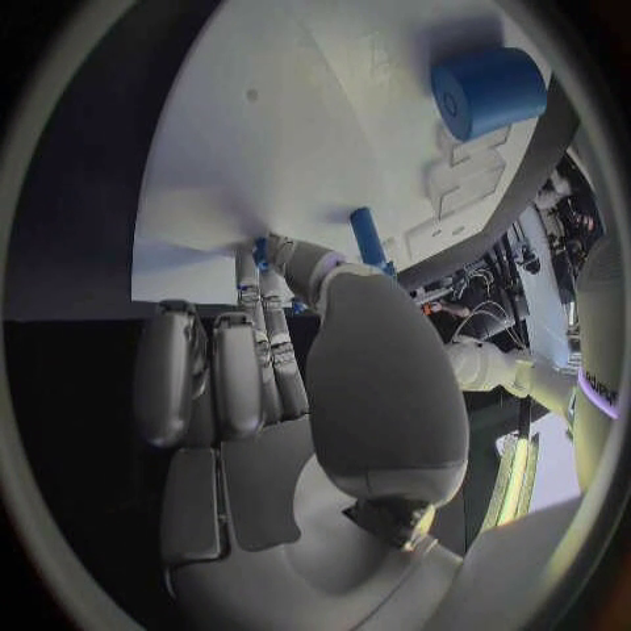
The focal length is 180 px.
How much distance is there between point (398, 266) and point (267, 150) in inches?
11.09

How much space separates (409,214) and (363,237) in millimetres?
87

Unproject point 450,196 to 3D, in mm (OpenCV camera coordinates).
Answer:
(114, -78, 105)

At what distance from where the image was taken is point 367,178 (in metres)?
0.103

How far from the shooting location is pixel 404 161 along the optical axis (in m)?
0.094

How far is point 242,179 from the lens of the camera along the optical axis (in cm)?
7.8

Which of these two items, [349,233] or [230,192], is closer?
[230,192]

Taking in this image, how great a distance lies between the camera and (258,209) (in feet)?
0.333

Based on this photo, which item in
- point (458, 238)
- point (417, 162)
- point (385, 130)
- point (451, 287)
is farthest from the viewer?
point (451, 287)

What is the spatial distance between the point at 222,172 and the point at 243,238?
0.050 metres

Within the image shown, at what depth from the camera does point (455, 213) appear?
154 mm

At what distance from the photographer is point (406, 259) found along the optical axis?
265 mm

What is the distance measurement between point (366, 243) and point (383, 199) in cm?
4.5

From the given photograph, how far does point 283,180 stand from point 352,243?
11.0cm

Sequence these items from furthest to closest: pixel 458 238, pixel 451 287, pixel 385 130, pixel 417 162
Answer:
1. pixel 451 287
2. pixel 458 238
3. pixel 417 162
4. pixel 385 130

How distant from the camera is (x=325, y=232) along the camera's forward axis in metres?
0.147

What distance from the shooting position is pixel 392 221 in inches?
6.29

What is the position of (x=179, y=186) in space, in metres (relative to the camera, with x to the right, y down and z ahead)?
(-0.065, -0.051, 0.064)

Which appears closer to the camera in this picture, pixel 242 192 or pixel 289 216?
pixel 242 192

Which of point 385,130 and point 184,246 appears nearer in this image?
point 385,130

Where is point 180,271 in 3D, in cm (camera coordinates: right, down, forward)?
(-10.9, -2.9, 12.2)

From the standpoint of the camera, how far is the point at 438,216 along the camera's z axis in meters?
0.128

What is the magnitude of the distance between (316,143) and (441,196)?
10.5cm
